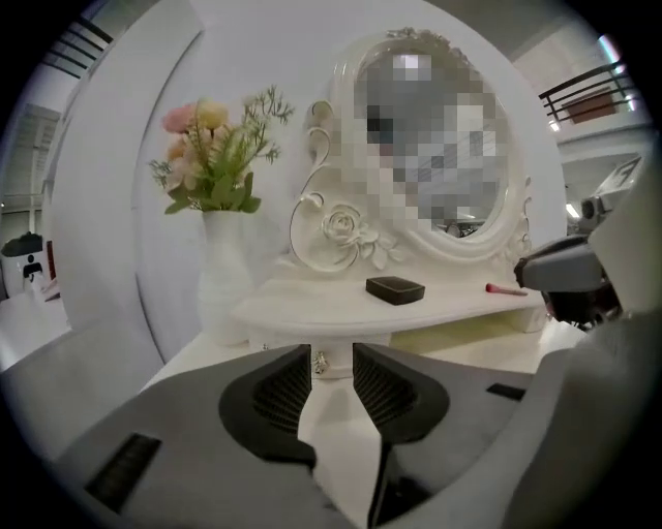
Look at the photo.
1. Checking: how far is the white drawer from my camera right now? Answer in meters. A rough figure will do.
About 0.16 m.
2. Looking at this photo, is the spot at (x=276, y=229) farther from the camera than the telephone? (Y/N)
I don't see the telephone anywhere in the frame.
3. which one is more distant the spot at (x=235, y=280) or the spot at (x=329, y=330)
The spot at (x=235, y=280).
4. what is distance of the spot at (x=370, y=205) to the camera
Answer in meters. A rough figure will do.
About 0.25 m.
